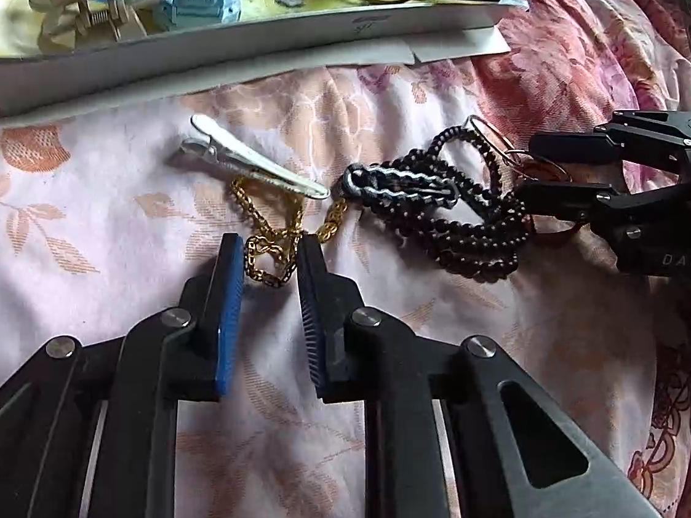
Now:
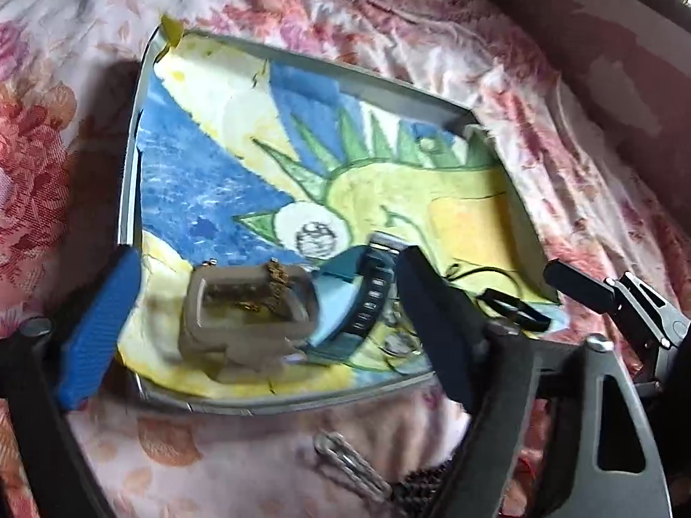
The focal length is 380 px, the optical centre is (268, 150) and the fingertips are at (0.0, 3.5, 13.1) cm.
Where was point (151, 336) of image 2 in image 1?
[7, 35]
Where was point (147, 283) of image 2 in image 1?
[9, 3]
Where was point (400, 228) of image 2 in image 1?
out of view
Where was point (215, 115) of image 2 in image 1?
out of view
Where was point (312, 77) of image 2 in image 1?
out of view
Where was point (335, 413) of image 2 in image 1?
[234, 90]
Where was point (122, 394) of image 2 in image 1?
out of view
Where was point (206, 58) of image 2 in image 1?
out of view
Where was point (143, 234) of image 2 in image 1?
out of view
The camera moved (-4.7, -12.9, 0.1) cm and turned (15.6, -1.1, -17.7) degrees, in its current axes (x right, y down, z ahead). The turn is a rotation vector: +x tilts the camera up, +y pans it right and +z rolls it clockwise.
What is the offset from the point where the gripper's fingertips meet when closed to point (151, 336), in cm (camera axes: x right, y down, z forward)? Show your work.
Same point in image 1: (7, 35)
Lens distortion: too large to triangulate
Depth: about 14.6 cm
Right of the camera: about -5.1 cm
Down from the camera: about 8.1 cm
From the fingertips = (right, down, depth) - fingertips = (-5.1, 8.1, 14.6) - (0.0, 3.5, 13.1) = (-5.1, 4.6, 1.5) cm
Between the fingers? no
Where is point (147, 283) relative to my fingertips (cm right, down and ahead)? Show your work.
Same point in image 1: (9, 3)
Lens distortion: too large to triangulate
Depth: about 16.5 cm
Right of the camera: about -5.7 cm
Down from the camera: about 6.3 cm
From the fingertips = (right, down, depth) - fingertips = (-5.7, 6.3, 16.5) - (0.0, 3.5, 13.1) = (-5.7, 2.8, 3.4) cm
Between the fingers? no
